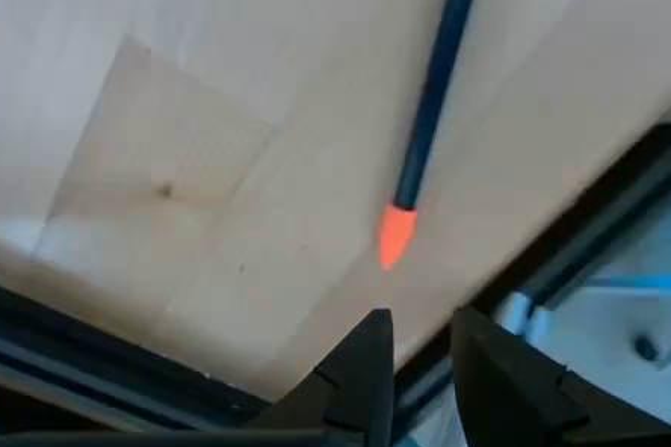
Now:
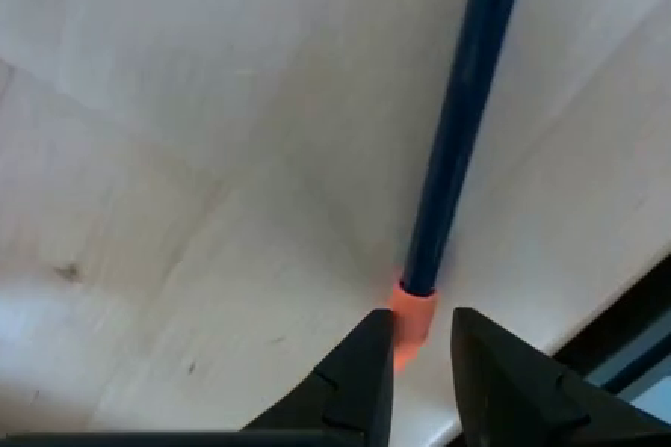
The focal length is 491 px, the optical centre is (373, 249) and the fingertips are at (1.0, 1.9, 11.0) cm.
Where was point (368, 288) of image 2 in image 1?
[370, 206]
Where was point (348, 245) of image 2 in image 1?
[356, 175]
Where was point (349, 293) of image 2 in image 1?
[356, 211]
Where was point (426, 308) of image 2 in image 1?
[411, 218]
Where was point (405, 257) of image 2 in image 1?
[396, 183]
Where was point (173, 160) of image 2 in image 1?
[243, 113]
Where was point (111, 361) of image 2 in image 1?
[184, 265]
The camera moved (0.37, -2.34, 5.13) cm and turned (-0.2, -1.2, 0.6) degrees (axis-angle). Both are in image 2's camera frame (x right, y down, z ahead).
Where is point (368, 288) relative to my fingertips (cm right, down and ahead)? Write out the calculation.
In image 1: (370, 206)
Lens distortion: small
Corrected for the turn = (370, 206) rotated by (0.2, 1.2, -0.6) degrees = (380, 204)
Disparity in y = 204 - 288 = -84 px
Pixels from centre = 204 - 249 = -45 px
Depth = (focal length · move down - pixels from centre · move ahead) / disparity = (491 · (-2.34) - (-45) · 5.13) / (-84) = (-1148.94 - (-230.85)) / (-84) = -918.09 / (-84) = 10.9 cm
Right of the camera = (x - centre x) · depth / focal length = (368 - 373) · 10.9 / 491 = -0.1 cm
Down from the camera = (y - centre y) · depth / focal length = (288 - 249) · 10.9 / 491 = 0.9 cm
Offset = (right, down, depth) - fingertips = (-0.1, 0.9, 10.9) - (1.0, 1.9, 11.0) = (-1.1, -1.0, -0.1) cm
Would the fingertips close on that exact spot? maybe
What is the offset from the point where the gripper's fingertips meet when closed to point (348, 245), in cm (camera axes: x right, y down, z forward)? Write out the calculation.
In image 1: (356, 175)
Lens distortion: small
Corrected for the turn = (356, 175) rotated by (0.2, 1.2, -0.6) degrees = (366, 173)
Disparity in y = 173 - 245 = -72 px
Pixels from centre = 173 - 249 = -76 px
Depth = (focal length · move down - pixels from centre · move ahead) / disparity = (491 · (-2.34) - (-76) · 5.13) / (-72) = (-1148.94 - (-389.88)) / (-72) = -759.06 / (-72) = 10.5 cm
Right of the camera = (x - centre x) · depth / focal length = (348 - 373) · 10.5 / 491 = -0.5 cm
Down from the camera = (y - centre y) · depth / focal length = (245 - 249) · 10.5 / 491 = -0.1 cm
Offset = (right, down, depth) - fingertips = (-0.5, -0.1, 10.5) - (1.0, 1.9, 11.0) = (-1.5, -2.0, -0.5) cm
Would the fingertips close on that exact spot? no
